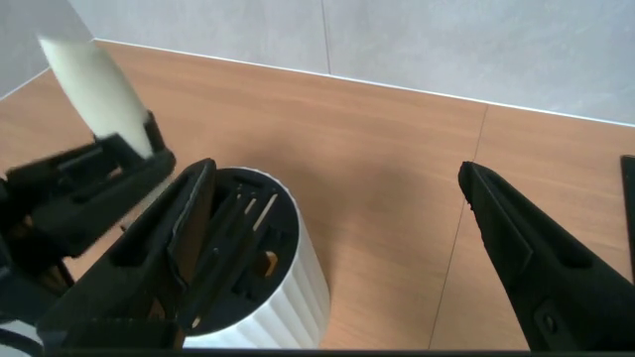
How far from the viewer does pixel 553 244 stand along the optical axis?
84 mm

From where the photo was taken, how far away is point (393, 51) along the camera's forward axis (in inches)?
22.97

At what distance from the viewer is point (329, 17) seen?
0.588 meters

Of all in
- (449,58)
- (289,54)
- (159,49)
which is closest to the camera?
(449,58)

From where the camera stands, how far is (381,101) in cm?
63.2

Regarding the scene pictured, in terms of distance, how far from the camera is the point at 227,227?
0.843ft

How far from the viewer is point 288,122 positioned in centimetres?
63.6

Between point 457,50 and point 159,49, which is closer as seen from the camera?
point 457,50

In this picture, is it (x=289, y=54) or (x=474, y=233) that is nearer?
(x=474, y=233)

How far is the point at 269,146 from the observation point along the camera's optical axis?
600 millimetres

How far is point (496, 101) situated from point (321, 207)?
365 mm

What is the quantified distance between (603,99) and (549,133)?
0.274 feet

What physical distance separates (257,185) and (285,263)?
7.6 centimetres

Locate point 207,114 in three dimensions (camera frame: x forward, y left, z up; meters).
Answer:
(0.688, 0.229, 0.135)

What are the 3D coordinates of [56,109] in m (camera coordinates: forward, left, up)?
(0.789, 0.637, 0.168)

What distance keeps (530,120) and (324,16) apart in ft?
1.324

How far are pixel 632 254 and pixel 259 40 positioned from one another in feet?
2.341

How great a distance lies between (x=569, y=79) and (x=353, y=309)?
0.475 metres

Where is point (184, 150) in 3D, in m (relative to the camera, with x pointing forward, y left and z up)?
(0.625, 0.254, 0.054)

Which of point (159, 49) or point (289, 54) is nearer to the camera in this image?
point (289, 54)

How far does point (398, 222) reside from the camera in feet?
1.522

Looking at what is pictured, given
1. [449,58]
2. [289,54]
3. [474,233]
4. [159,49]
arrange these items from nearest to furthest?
[474,233] → [449,58] → [289,54] → [159,49]

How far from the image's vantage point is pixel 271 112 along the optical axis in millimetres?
664
